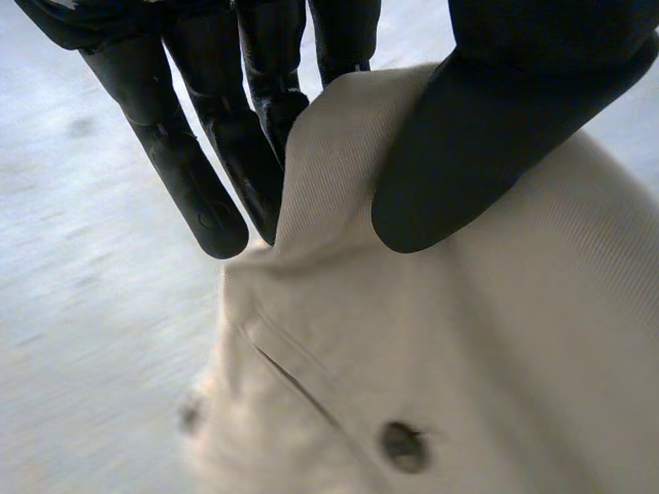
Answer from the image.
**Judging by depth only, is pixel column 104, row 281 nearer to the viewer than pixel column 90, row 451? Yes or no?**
no

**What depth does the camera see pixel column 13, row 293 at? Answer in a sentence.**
That's 58.8 cm.

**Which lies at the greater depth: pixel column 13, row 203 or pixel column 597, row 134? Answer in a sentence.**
Pixel column 597, row 134 is the farther one.

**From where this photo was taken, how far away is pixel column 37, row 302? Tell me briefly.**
Estimated at 58.5 cm.

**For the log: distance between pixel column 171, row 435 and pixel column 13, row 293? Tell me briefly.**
Looks like 32.1 cm.

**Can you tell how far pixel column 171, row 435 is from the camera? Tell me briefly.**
Roughly 52.0 cm.

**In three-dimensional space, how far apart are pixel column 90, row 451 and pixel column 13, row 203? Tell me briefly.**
Around 42.0 cm.

